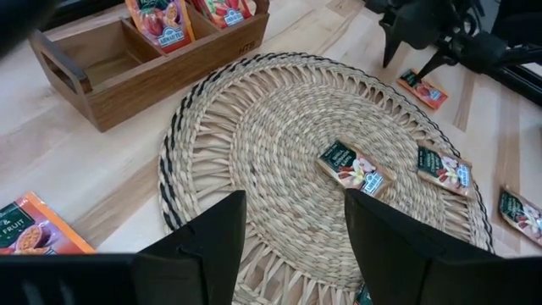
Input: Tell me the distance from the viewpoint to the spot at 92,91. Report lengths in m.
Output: Depth: 0.227 meters.
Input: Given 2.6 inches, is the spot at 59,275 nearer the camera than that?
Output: yes
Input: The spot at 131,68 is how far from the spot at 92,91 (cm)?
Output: Approximately 8.3 centimeters.
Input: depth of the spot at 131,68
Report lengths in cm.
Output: 29.9 centimeters or so.
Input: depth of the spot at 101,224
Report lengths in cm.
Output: It's 21.6 centimeters away.
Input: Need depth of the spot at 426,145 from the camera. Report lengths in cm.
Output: That's 37.0 centimeters.
